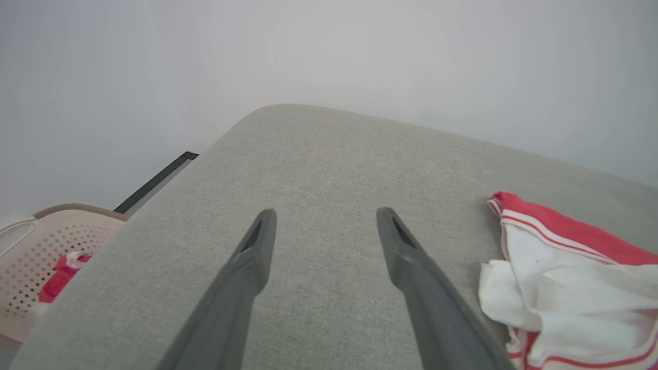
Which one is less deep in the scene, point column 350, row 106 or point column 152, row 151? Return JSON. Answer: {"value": "point column 350, row 106"}
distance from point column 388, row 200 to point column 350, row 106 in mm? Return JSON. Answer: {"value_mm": 406}
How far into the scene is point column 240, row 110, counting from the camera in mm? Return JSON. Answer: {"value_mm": 723}
